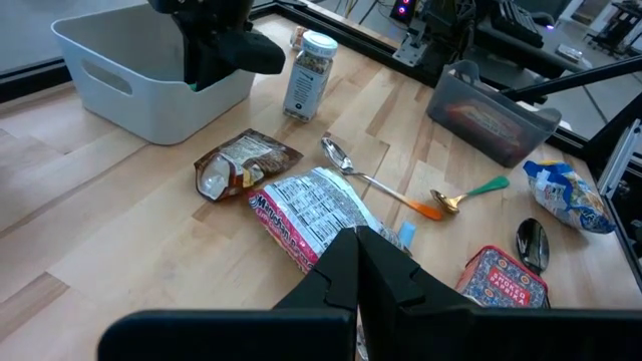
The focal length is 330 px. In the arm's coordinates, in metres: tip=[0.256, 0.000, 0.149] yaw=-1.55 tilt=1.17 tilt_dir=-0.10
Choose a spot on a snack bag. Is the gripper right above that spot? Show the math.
Snack bag: pixel (565, 196)
Going straight down, the gripper lands: below the picture
Error right in the picture: about 0.343 m
Error up in the picture: about 0.221 m
Picture right, in the arm's axes = (cos(yaw), sin(yaw)) = (cos(-1.55), sin(-1.55)) = (0.021, -1.000)
Picture up, in the arm's axes = (-sin(yaw), cos(yaw)) = (1.000, 0.021)
Move = error right * picture right + error up * picture up = 0.343 * (0.021, -1.000) + 0.221 * (1.000, 0.021) = (0.228, -0.338) m
Goal = tip + move = (0.256, 0.000) + (0.228, -0.338) = (0.484, -0.338) m
Distance to move = sqrt(0.228^2 + (-0.338)^2) = 0.408 m
Lined up (within 0.02 m)? 0.408 >= 0.02, so no
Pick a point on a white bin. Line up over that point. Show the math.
White bin: pixel (121, 44)
Going straight down, the gripper lands: below the picture
Error right in the picture: about -0.226 m
Error up in the picture: about 0.324 m
Picture right, in the arm's axes = (cos(yaw), sin(yaw)) = (cos(-1.55), sin(-1.55)) = (0.021, -1.000)
Picture up, in the arm's axes = (-sin(yaw), cos(yaw)) = (1.000, 0.021)
Move = error right * picture right + error up * picture up = -0.226 * (0.021, -1.000) + 0.324 * (1.000, 0.021) = (0.319, 0.233) m
Goal = tip + move = (0.256, 0.000) + (0.319, 0.233) = (0.575, 0.233) m
Distance to move = sqrt(0.319^2 + 0.233^2) = 0.395 m
Lined up before moving (within 0.02 m)? 0.395 >= 0.02, so no
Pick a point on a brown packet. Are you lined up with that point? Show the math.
Brown packet: pixel (253, 156)
Going straight down, the gripper lands: below the picture
Error right in the picture: about -0.046 m
Error up in the picture: about 0.208 m
Picture right, in the arm's axes = (cos(yaw), sin(yaw)) = (cos(-1.55), sin(-1.55)) = (0.021, -1.000)
Picture up, in the arm's axes = (-sin(yaw), cos(yaw)) = (1.000, 0.021)
Move = error right * picture right + error up * picture up = -0.046 * (0.021, -1.000) + 0.208 * (1.000, 0.021) = (0.207, 0.050) m
Goal = tip + move = (0.256, 0.000) + (0.207, 0.050) = (0.463, 0.050) m
Distance to move = sqrt(0.207^2 + 0.050^2) = 0.213 m
Lined up (within 0.02 m)? 0.213 >= 0.02, so no
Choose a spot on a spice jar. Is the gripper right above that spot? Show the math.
Spice jar: pixel (313, 63)
Going straight down, the gripper lands: below the picture
Error right in the picture: about -0.001 m
Error up in the picture: about 0.320 m
Picture right, in the arm's axes = (cos(yaw), sin(yaw)) = (cos(-1.55), sin(-1.55)) = (0.021, -1.000)
Picture up, in the arm's axes = (-sin(yaw), cos(yaw)) = (1.000, 0.021)
Move = error right * picture right + error up * picture up = -0.001 * (0.021, -1.000) + 0.320 * (1.000, 0.021) = (0.320, 0.008) m
Goal = tip + move = (0.256, 0.000) + (0.320, 0.008) = (0.576, 0.008) m
Distance to move = sqrt(0.320^2 + 0.008^2) = 0.320 m
Lined up (within 0.02 m)? 0.320 >= 0.02, so no
